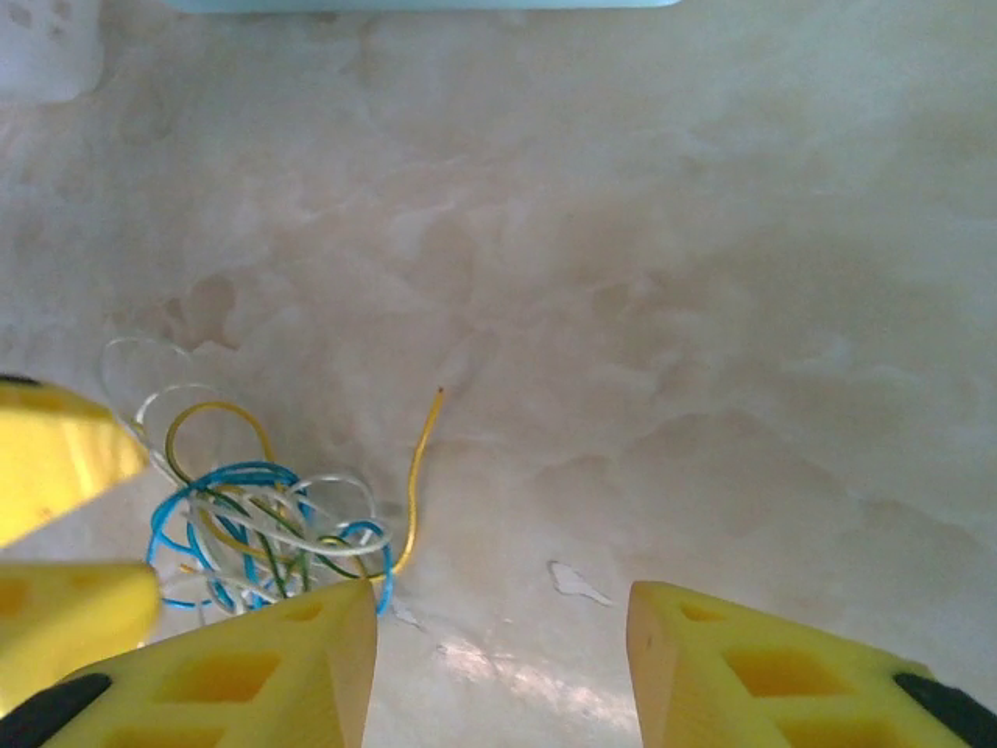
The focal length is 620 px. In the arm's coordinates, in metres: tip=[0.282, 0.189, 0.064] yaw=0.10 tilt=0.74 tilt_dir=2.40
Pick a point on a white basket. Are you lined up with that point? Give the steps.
White basket: pixel (50, 38)
Spot straight below the gripper: (622, 550)
Error right in the picture ≈ -0.211 m
Error up in the picture ≈ 0.176 m
Picture right, in the arm's axes = (cos(yaw), sin(yaw)) = (cos(0.10), sin(0.10)) = (0.995, 0.100)
Picture up, in the arm's axes = (-sin(yaw), cos(yaw)) = (-0.100, 0.995)
Move = error right × picture right + error up × picture up = -0.211 × (0.995, 0.100) + 0.176 × (-0.100, 0.995) = (-0.228, 0.154) m
Target = tip + move = (0.282, 0.189) + (-0.228, 0.154) = (0.054, 0.343) m
Length of the move = √((-0.228)² + 0.154²) = 0.275 m
Lined up (within 0.02 m)? 0.275 ≥ 0.02, so no
